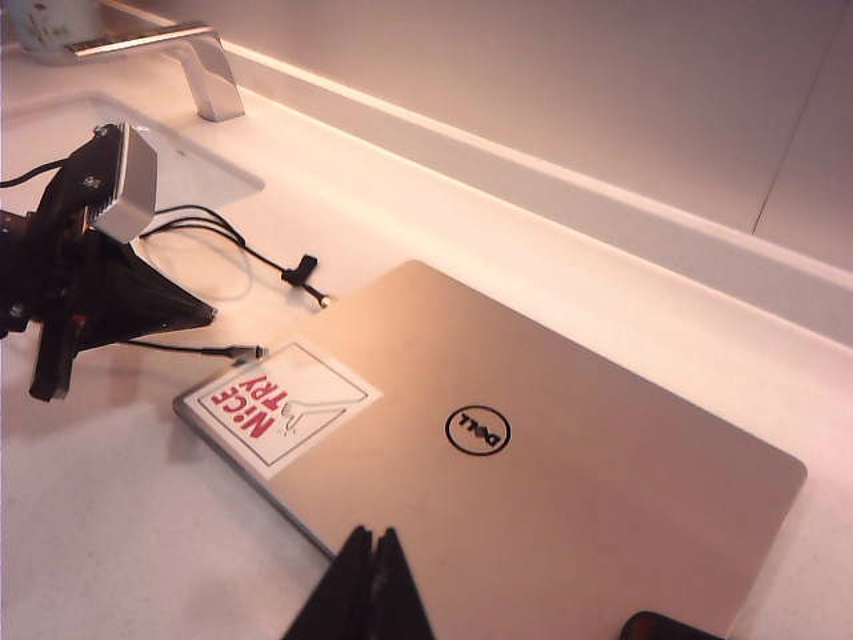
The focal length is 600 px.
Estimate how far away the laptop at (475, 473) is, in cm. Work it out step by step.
Physical size ≈ 30.9 cm
Edge pixels: (261, 361), (738, 611)
Apparent size = √((738 - 261)² + (611 - 361)²) = 539 px
Depth = focal length · physical size / apparent size = 600 · 30.9 / 539 = 34.4 cm
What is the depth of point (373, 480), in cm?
34.0
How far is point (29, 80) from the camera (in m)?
0.860
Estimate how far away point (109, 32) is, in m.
1.010
